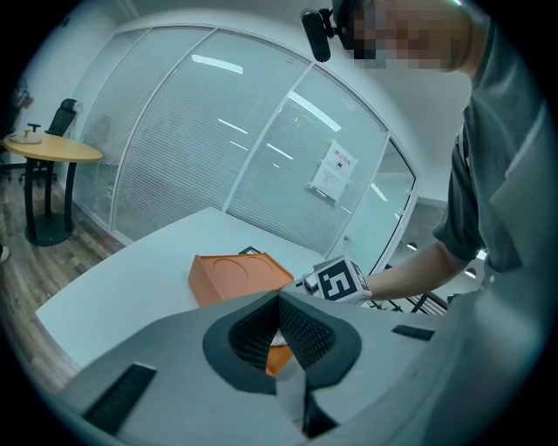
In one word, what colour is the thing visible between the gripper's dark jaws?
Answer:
Orange
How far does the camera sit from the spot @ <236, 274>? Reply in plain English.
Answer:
It's 28.4 cm away.
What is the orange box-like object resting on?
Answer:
A white table
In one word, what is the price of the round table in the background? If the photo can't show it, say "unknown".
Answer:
Unknown
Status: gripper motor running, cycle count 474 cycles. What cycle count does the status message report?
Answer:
The status message reports 474 cycles.
